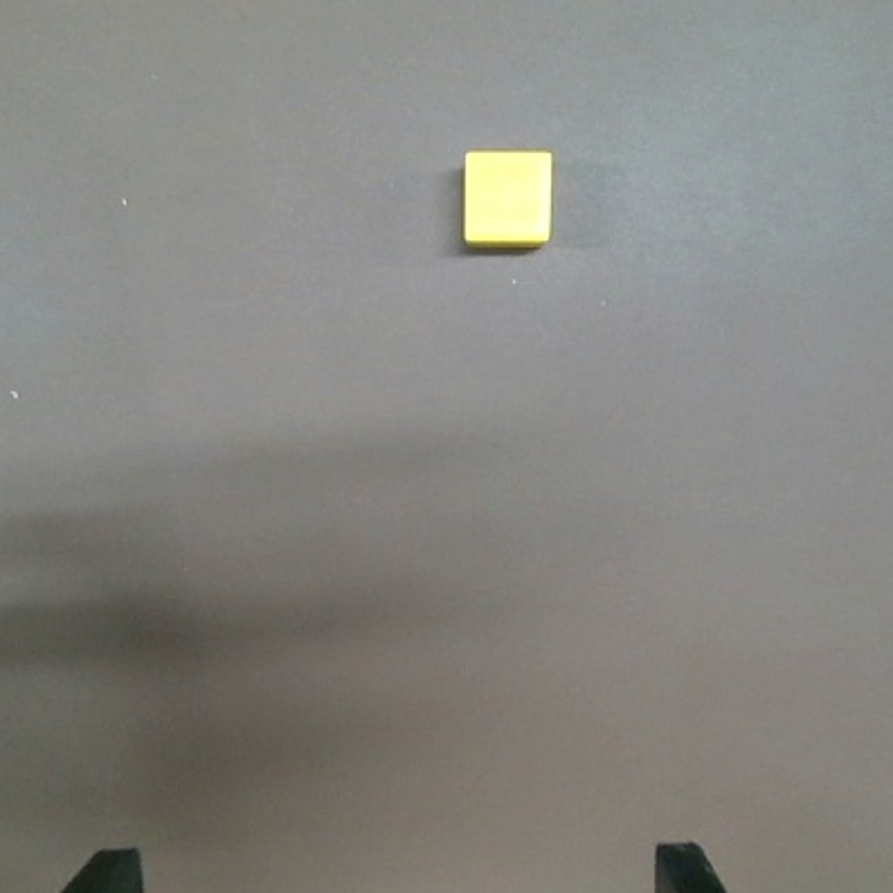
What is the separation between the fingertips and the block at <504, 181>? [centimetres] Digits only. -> 43.9
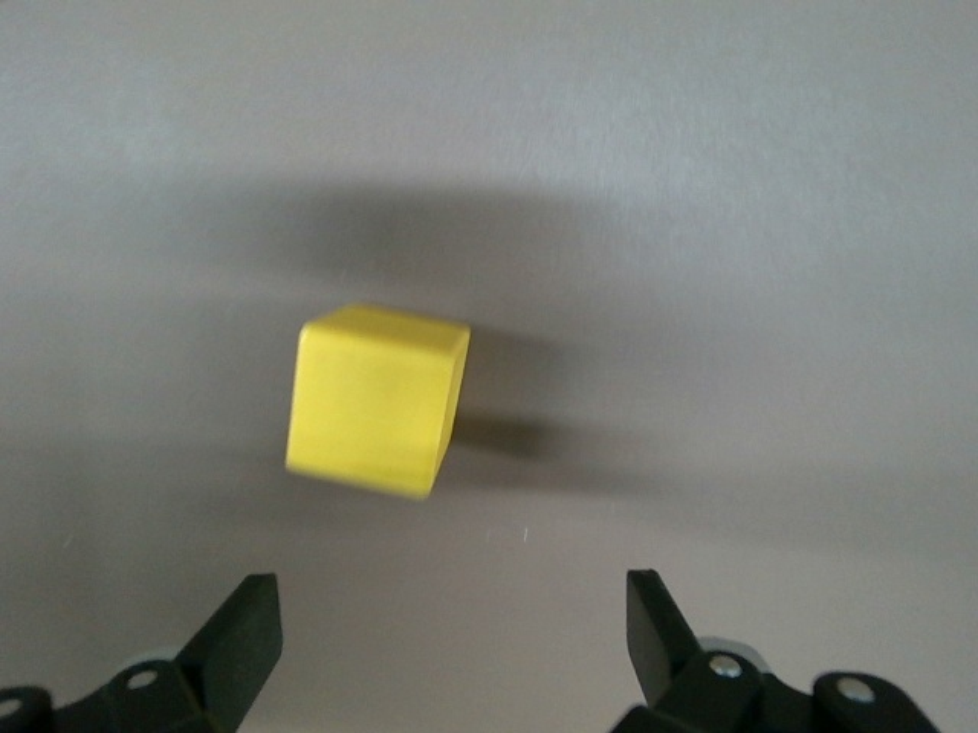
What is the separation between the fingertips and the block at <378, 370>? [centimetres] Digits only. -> 7.1
